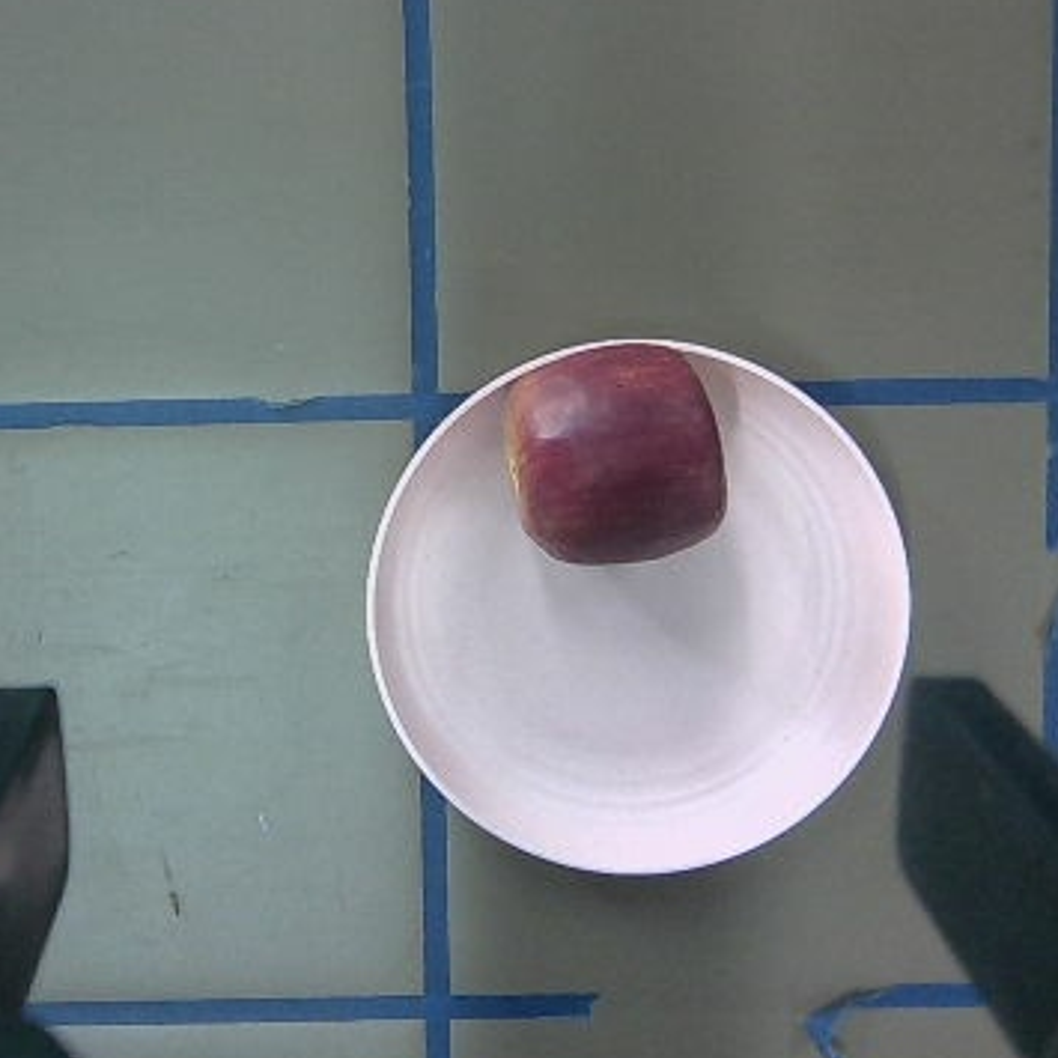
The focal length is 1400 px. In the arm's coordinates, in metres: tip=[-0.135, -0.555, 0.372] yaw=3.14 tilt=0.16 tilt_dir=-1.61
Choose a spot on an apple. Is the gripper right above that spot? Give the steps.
Apple: pixel (615, 460)
Going straight down, the gripper lands at: (429, 444)
Gap right in the picture ≈ 0.059 m
Gap up in the picture ≈ -0.002 m
Picture right, in the arm's axes = (cos(yaw), sin(yaw)) = (cos(3.14), sin(3.14)) = (-1.000, 0.002)
Picture up, in the arm's axes = (-sin(yaw), cos(yaw)) = (-0.002, -1.000)
Move = gap right · picture right + gap up · picture up = 0.059 · (-1.000, 0.002) + (-0.002) · (-0.002, -1.000) = (-0.059, 0.002) m
New position = tip + move = (-0.135, -0.555) + (-0.059, 0.002) = (-0.194, -0.553) m
Distance to move = √((-0.059)² + 0.002²) = 0.059 m
Lined up (within 0.02 m)? 0.059 ≥ 0.02, so no
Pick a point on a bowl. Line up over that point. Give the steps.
Bowl: pixel (642, 716)
Going straight down, the gripper lands at: (429, 444)
Gap right in the picture ≈ 0.080 m
Gap up in the picture ≈ -0.108 m
Picture right, in the arm's axes = (cos(yaw), sin(yaw)) = (cos(3.14), sin(3.14)) = (-1.000, 0.002)
Picture up, in the arm's axes = (-sin(yaw), cos(yaw)) = (-0.002, -1.000)
Move = gap right · picture right + gap up · picture up = 0.080 · (-1.000, 0.002) + (-0.108) · (-0.002, -1.000) = (-0.080, 0.108) m
New position = tip + move = (-0.135, -0.555) + (-0.080, 0.108) = (-0.215, -0.447) m
Distance to move = √((-0.080)² + 0.108²) = 0.134 m
Lined up already (within 0.02 m)? 0.134 ≥ 0.02, so no
